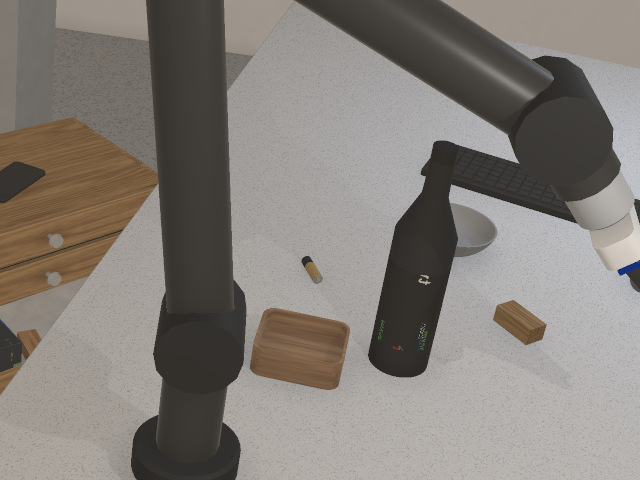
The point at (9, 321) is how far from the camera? 2.37 m
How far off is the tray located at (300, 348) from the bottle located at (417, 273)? 0.19 m
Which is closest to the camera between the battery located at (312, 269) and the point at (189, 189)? The point at (189, 189)
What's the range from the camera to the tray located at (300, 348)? 1.50 m
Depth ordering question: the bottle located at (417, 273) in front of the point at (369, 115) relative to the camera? Yep
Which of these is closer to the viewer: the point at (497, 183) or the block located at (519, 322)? The block located at (519, 322)
